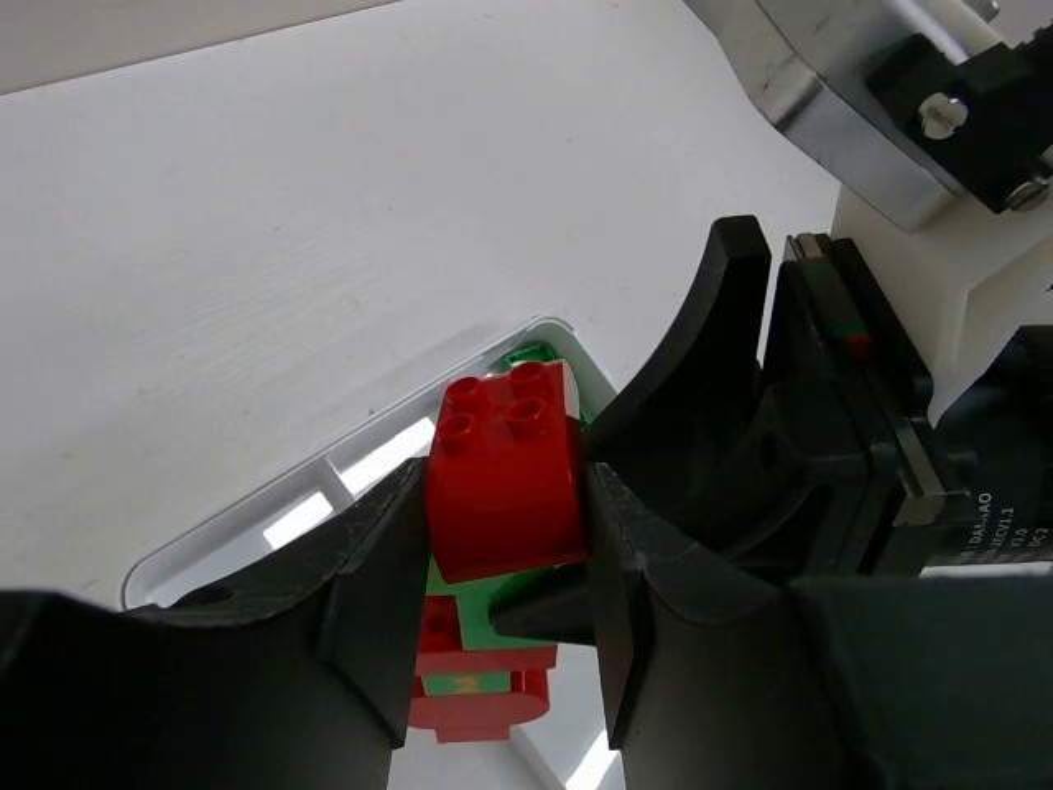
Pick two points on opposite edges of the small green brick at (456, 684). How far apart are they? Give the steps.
Real size: about 2.9 cm
Edges: (425, 686), (509, 682)
Size in pixels = sqrt((509 - 425)^2 + (686 - 682)^2) = 84 px
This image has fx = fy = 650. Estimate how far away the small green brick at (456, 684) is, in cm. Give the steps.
Distance from the camera = focal length * real size / size in pixels = 650 * 2.9 / 84 = 22.4 cm
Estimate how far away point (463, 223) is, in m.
0.45
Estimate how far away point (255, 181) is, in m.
0.40
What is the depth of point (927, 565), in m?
0.14
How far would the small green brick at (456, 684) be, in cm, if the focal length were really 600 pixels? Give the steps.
Distance from the camera = focal length * real size / size in pixels = 600 * 2.9 / 84 = 20.7 cm
